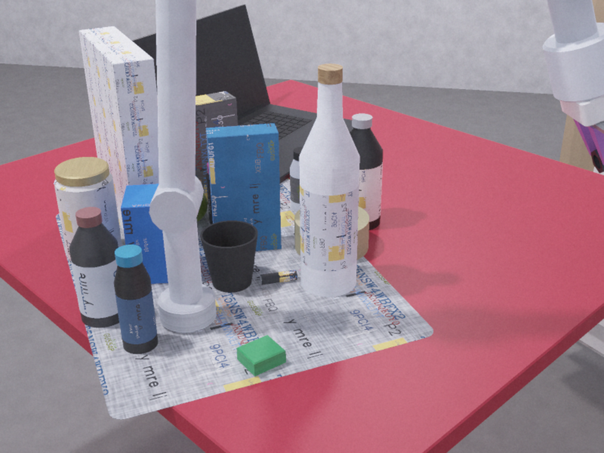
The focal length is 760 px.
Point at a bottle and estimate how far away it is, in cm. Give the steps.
Position in the image: (329, 195)
Edge pixels: (329, 63), (329, 296)
Size in the image = 296 − 63 = 233 px
Real size ≈ 30.5 cm
Distance = focal length × real size ÷ size in the image = 760 × 30.5 ÷ 233 = 99.5 cm
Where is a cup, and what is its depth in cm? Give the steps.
Position in the image: (230, 260)
Edge pixels: (229, 220), (229, 292)
Size in the image = 292 − 220 = 72 px
Real size ≈ 10.0 cm
Distance = focal length × real size ÷ size in the image = 760 × 10.0 ÷ 72 = 105.6 cm
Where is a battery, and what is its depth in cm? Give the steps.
Position in the image: (278, 277)
Edge pixels: (261, 279), (297, 274)
Size in the image = √((297 − 261)² + (279 − 274)²) = 36 px
Real size ≈ 5.0 cm
Distance = focal length × real size ÷ size in the image = 760 × 5.0 ÷ 36 = 105.6 cm
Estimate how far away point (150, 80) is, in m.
1.015
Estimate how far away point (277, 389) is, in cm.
84.5
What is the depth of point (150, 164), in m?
1.067
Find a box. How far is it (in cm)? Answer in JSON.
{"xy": [122, 107], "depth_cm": 101.3}
